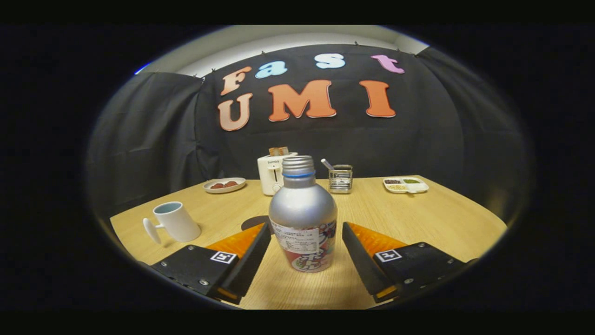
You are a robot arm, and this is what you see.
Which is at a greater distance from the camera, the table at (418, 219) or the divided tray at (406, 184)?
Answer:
the divided tray
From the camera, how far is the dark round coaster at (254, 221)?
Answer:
about 14.2 inches
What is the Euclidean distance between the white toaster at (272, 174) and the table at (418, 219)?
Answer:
about 19.0 inches
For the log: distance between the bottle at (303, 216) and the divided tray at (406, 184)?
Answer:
about 20.0 inches
